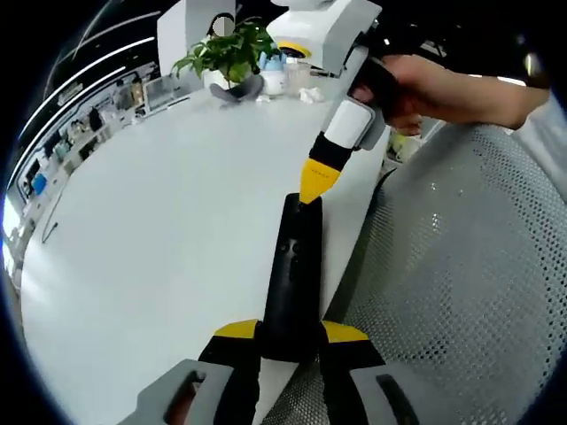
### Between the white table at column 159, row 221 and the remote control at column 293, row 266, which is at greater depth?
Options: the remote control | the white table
the white table

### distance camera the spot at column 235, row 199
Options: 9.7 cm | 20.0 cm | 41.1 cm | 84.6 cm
20.0 cm

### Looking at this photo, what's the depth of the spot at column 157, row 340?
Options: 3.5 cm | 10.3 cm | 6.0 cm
10.3 cm

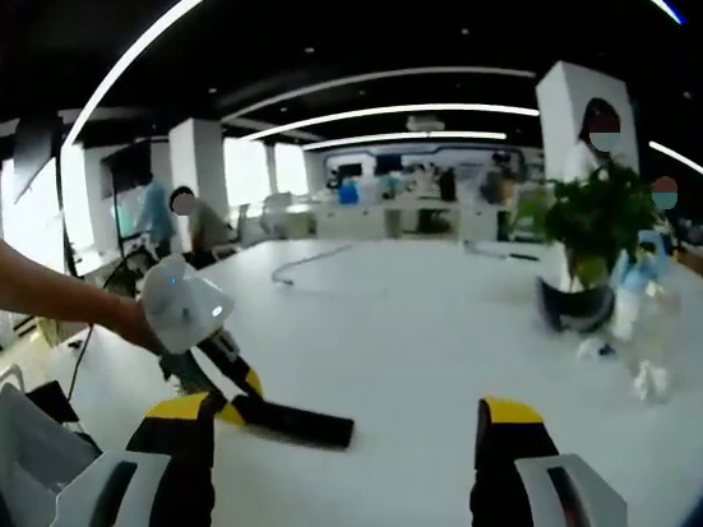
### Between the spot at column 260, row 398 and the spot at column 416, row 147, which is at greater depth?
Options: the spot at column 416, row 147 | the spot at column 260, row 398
the spot at column 416, row 147

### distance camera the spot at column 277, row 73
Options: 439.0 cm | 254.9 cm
254.9 cm

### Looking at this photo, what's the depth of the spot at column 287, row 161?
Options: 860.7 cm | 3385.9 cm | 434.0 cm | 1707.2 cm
434.0 cm

